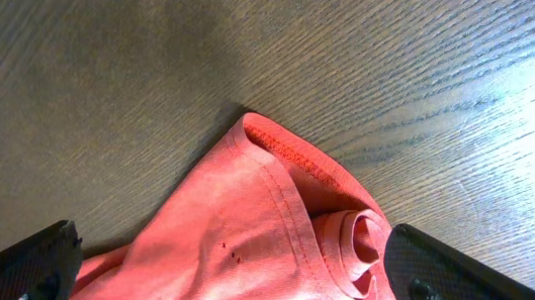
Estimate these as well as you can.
Say the depth of the fabric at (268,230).
a) 0.182 m
b) 0.118 m
c) 0.426 m
d) 0.278 m
a) 0.182 m

Compute the lateral displacement of the fabric from the center of the fingertips.
0.019 m right

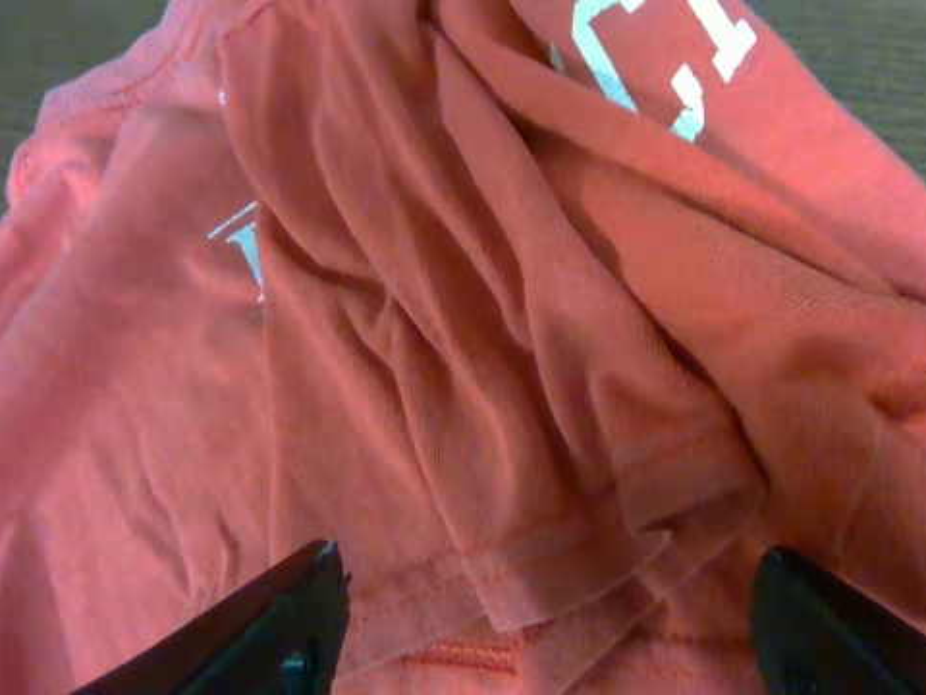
Say the depth of the fabric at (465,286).
a) 0.128 m
b) 0.610 m
c) 0.279 m
a) 0.128 m

Compute the lateral displacement of the fabric from the center of the fingertips.
0.017 m left

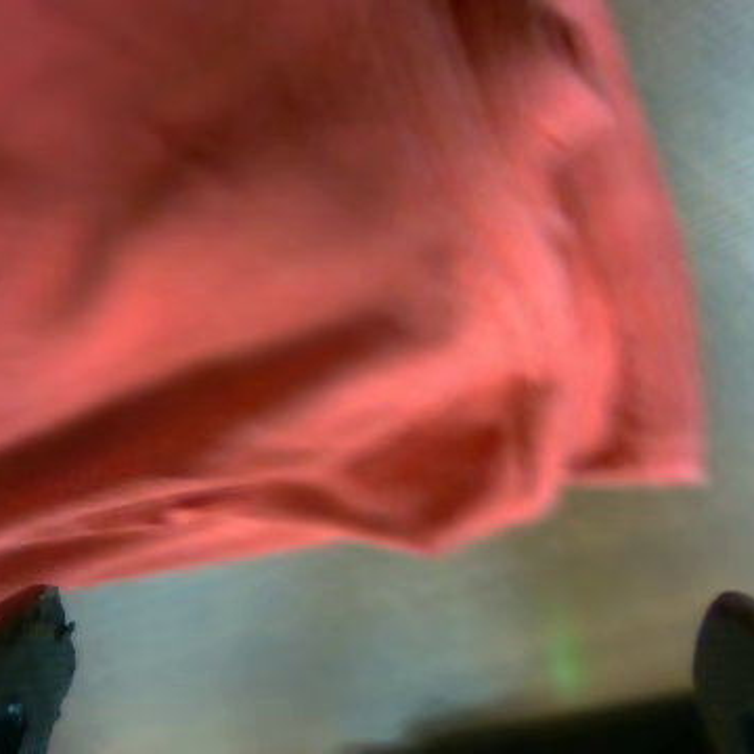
Say the depth of the fabric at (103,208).
a) 0.152 m
b) 0.424 m
c) 0.707 m
d) 0.254 m
a) 0.152 m

Compute the lateral displacement of the fabric from the center of the fingertips.
a) 0.063 m left
b) 0.063 m right
a) 0.063 m left

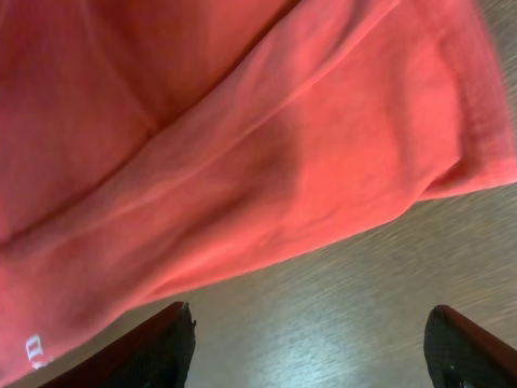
Say the depth of the fabric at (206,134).
a) 0.931 m
b) 0.213 m
c) 0.348 m
d) 0.569 m
b) 0.213 m

Compute the lateral displacement of the fabric from the center of the fingertips.
a) 0.064 m right
b) 0.064 m left
b) 0.064 m left

